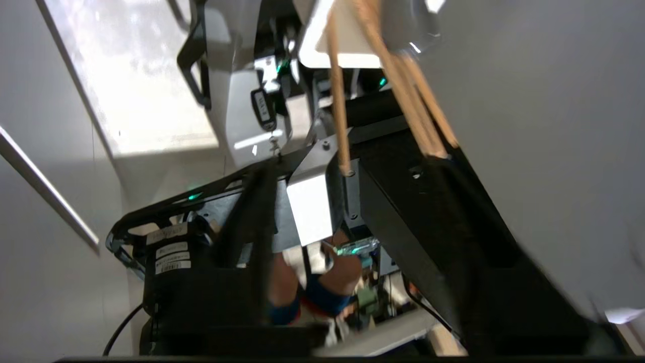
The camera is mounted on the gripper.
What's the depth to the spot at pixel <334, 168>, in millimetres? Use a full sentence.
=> The camera is separated from the spot at pixel <334, 168> by 420 mm.
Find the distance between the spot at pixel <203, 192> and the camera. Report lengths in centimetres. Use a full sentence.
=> The depth of the spot at pixel <203, 192> is 40.7 cm.
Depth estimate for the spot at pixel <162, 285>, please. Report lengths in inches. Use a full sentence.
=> From the viewpoint of this photo, the spot at pixel <162, 285> is 14.3 in away.
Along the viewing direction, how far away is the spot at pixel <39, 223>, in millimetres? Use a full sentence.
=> Relative to the camera, the spot at pixel <39, 223> sits at a depth of 439 mm.
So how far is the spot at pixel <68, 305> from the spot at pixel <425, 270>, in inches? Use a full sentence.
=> Between the spot at pixel <68, 305> and the spot at pixel <425, 270>, the distance is 20.2 in.
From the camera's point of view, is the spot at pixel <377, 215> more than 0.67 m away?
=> No.
